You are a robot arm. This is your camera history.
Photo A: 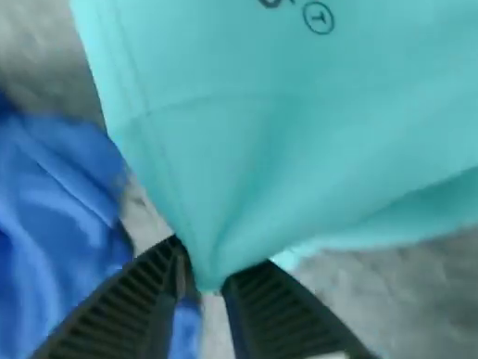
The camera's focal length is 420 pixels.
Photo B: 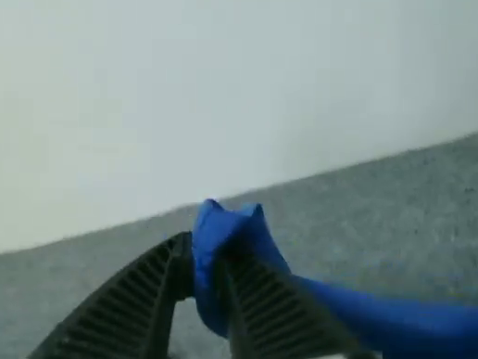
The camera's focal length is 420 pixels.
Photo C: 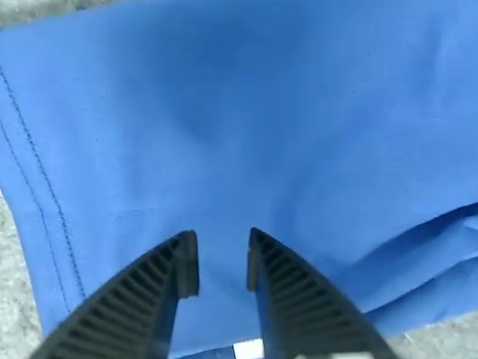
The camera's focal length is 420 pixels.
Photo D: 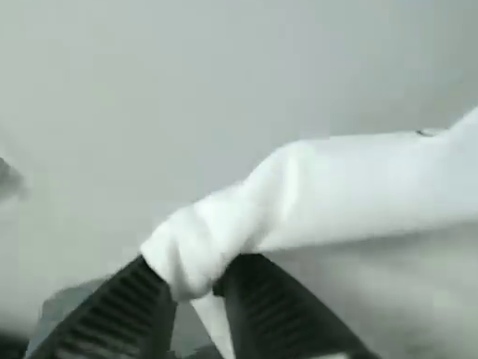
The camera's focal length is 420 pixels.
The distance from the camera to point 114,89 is 528mm.
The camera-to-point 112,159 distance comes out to 579mm.
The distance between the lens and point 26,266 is 669mm.
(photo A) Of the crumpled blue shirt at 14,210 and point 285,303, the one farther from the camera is the crumpled blue shirt at 14,210.
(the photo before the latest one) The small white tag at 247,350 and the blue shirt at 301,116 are 106mm apart.
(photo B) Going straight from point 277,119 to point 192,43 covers 143mm.
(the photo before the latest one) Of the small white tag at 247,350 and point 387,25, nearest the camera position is point 387,25.
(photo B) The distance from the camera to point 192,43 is 462mm.
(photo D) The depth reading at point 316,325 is 91mm.
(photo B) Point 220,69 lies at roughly 483mm from the camera.
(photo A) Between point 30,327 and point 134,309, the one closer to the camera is point 134,309.
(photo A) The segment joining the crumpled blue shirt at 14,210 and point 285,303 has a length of 89mm.
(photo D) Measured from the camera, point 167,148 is 578mm away.
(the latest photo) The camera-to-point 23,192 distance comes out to 593mm.
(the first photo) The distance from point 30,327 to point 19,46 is 120mm.
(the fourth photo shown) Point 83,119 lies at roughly 545mm from the camera.
